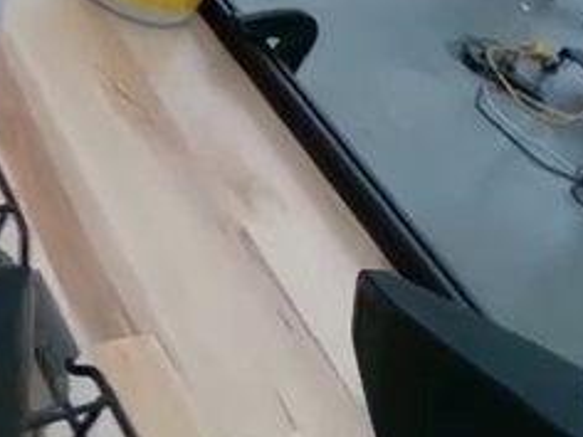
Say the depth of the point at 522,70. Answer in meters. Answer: Roughly 3.776 m from the viewpoint.
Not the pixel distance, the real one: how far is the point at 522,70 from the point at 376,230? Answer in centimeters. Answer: Somewhere around 344.4 cm.
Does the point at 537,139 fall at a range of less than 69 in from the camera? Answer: No
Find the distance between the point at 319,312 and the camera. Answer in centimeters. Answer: It's 45.4 cm away.
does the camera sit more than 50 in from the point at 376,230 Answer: No
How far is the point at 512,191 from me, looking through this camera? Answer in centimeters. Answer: Around 288.0 cm.
